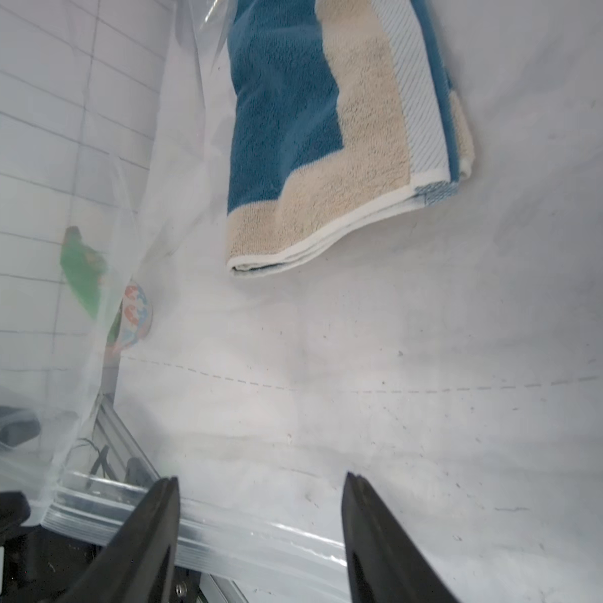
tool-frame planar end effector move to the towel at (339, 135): Right by 4.6 centimeters, up by 8.0 centimeters.
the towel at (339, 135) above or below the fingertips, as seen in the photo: Above.
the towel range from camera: 21.5 centimeters.
